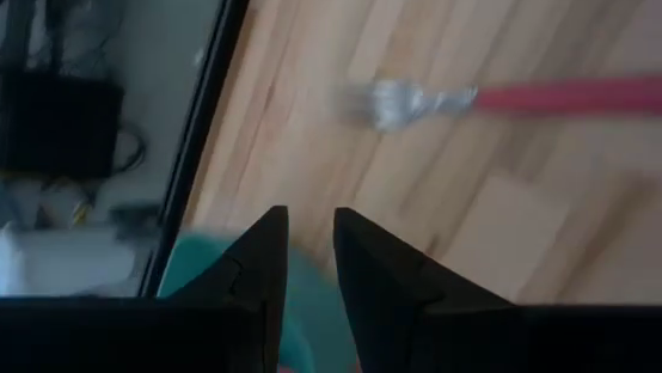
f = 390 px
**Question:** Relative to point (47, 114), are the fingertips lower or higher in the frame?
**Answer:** lower

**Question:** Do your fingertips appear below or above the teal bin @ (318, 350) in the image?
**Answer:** above

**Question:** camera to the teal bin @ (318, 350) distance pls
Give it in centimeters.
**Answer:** 21.8 cm

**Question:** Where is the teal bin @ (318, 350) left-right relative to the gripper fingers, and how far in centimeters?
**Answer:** right: 1.0 cm

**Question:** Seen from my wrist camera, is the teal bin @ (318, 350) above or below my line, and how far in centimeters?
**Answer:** down: 12.0 cm

